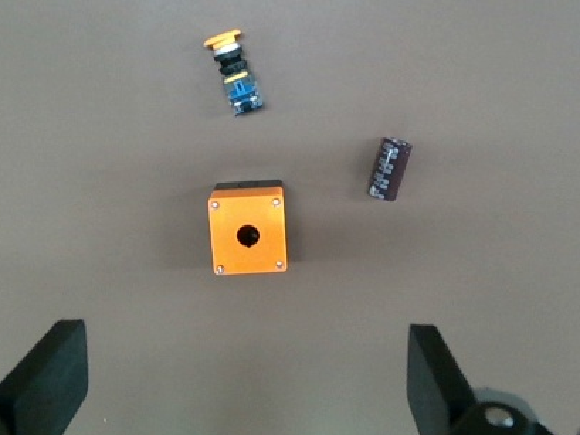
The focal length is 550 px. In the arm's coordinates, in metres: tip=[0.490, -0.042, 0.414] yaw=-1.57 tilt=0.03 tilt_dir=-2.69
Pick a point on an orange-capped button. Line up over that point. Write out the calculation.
Orange-capped button: pixel (234, 75)
Where the gripper would land: (269, 139)
Error right in the image: about -0.032 m
Error up in the image: about 0.068 m
Image right, in the arm's axes = (cos(yaw), sin(yaw)) = (cos(-1.57), sin(-1.57)) = (0.001, -1.000)
Image up, in the arm's axes = (-sin(yaw), cos(yaw)) = (1.000, 0.001)
Move = error right * image right + error up * image up = -0.032 * (0.001, -1.000) + 0.068 * (1.000, 0.001) = (0.068, 0.032) m
New position = tip + move = (0.490, -0.042) + (0.068, 0.032) = (0.558, -0.010) m
Distance to move = sqrt(0.068^2 + 0.032^2) = 0.075 m
Lined up already (within 0.02 m)? 0.075 >= 0.02, so no
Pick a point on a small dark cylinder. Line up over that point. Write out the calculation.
Small dark cylinder: pixel (389, 169)
Where the gripper would land: (269, 139)
Error right in the image: about 0.121 m
Error up in the image: about -0.028 m
Image right, in the arm's axes = (cos(yaw), sin(yaw)) = (cos(-1.57), sin(-1.57)) = (0.001, -1.000)
Image up, in the arm's axes = (-sin(yaw), cos(yaw)) = (1.000, 0.001)
Move = error right * image right + error up * image up = 0.121 * (0.001, -1.000) + (-0.028) * (1.000, 0.001) = (-0.028, -0.121) m
New position = tip + move = (0.490, -0.042) + (-0.028, -0.121) = (0.462, -0.163) m
Distance to move = sqrt((-0.028)^2 + (-0.121)^2) = 0.124 m
Lined up already (within 0.02 m)? 0.124 >= 0.02, so no
